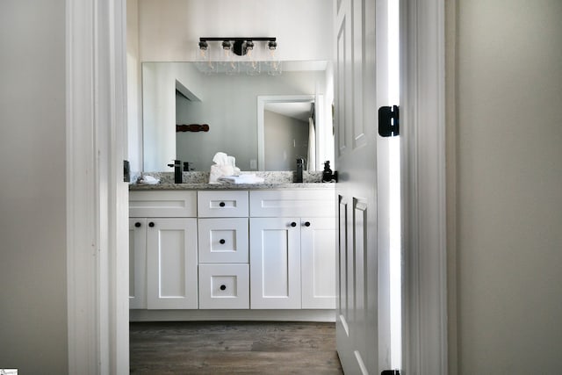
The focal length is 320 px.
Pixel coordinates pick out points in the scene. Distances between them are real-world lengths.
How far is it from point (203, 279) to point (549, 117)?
6.36 ft

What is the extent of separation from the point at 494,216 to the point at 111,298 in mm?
918

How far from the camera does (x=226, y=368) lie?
5.06 feet

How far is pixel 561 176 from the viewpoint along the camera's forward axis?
0.46 m

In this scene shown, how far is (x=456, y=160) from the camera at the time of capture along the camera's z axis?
2.23 ft

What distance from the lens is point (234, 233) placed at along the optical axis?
2.08 m

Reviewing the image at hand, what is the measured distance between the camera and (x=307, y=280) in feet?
6.73

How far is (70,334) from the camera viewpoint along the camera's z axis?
830mm

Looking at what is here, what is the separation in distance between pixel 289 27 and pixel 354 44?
1593mm

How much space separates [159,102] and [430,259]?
2.45 meters

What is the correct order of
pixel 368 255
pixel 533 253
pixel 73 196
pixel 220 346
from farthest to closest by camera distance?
pixel 220 346
pixel 368 255
pixel 73 196
pixel 533 253

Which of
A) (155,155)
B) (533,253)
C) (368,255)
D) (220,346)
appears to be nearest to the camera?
(533,253)

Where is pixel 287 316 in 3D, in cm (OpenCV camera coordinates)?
(4, 84, 210)

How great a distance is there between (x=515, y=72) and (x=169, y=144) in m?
2.44

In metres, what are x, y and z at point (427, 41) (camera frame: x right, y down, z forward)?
(0.32, -0.32, 0.71)

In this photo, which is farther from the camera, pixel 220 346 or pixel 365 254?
pixel 220 346

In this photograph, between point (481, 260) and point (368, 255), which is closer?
point (481, 260)

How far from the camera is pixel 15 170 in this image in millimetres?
857

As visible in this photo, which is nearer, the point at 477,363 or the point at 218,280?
the point at 477,363

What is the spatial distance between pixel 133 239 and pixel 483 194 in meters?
2.01

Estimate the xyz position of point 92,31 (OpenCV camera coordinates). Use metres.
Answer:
(-0.49, -0.41, 0.84)

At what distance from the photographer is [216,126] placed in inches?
103

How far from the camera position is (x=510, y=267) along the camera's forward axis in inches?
21.3
